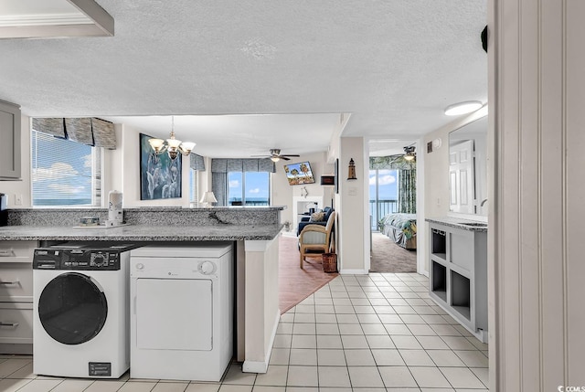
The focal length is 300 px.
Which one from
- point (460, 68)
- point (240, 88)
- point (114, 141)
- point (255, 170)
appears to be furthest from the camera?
point (255, 170)

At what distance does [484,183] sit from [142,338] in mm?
3086

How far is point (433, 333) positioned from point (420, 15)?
2462mm

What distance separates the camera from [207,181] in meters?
9.16

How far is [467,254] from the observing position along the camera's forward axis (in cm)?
264

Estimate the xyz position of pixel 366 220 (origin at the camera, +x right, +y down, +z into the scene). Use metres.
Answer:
(1.16, 0.38, 4.64)

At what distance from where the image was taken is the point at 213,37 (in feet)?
5.83

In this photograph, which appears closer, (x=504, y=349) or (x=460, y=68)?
(x=504, y=349)

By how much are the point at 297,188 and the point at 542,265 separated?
8.64 meters

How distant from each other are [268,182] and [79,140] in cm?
593

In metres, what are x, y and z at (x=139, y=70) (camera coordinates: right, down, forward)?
(-1.14, -0.93, 2.23)

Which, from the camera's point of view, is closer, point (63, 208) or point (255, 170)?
point (63, 208)

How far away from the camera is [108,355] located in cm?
195

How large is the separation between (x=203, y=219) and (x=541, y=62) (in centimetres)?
260

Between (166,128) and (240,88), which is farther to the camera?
(166,128)

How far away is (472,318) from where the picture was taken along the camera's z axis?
2.56 meters

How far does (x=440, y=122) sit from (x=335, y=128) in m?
1.87

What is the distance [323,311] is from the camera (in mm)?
3145

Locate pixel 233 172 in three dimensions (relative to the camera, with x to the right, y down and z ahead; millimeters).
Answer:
(-1885, -760, 9547)

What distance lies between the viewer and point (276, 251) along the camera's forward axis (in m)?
2.77

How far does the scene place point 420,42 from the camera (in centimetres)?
183

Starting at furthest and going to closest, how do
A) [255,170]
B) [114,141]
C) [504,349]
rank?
[255,170] > [114,141] > [504,349]

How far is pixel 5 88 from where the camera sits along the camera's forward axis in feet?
8.25
